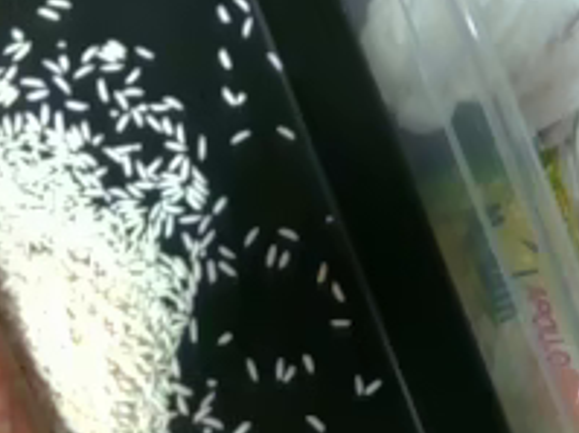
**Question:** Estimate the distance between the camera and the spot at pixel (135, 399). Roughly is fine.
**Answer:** Approx. 278 mm.

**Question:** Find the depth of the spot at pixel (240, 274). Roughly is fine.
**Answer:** Approx. 293 mm.

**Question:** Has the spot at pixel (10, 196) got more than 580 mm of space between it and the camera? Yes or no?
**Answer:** No.

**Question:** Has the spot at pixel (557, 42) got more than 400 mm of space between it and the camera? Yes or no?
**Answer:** No.

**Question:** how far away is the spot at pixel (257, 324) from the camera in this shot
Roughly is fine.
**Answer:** Approx. 294 mm.

